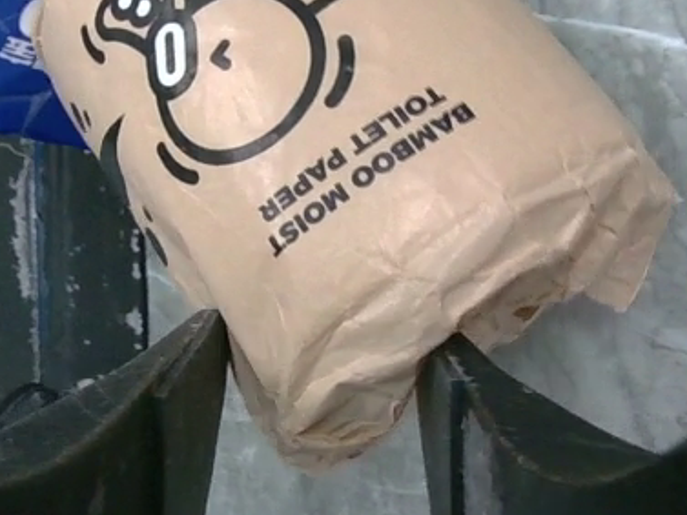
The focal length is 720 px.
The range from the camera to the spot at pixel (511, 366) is 209 mm.
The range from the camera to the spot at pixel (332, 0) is 132 mm.
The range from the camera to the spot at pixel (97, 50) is 151 mm.
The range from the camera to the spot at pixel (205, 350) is 126 mm.
